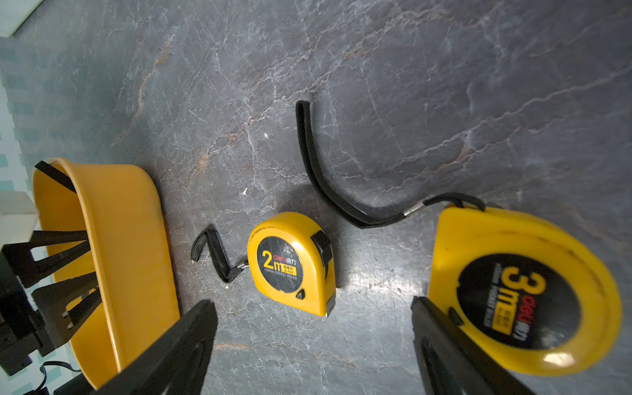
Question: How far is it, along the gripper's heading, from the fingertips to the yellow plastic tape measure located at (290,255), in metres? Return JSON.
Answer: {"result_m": 0.040}

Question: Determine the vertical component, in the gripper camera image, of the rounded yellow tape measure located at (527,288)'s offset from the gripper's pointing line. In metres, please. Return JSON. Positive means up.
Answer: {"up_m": 0.022}

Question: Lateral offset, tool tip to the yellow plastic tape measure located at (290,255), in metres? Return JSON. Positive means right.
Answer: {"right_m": -0.013}

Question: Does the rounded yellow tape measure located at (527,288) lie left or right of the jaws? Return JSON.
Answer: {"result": "right"}

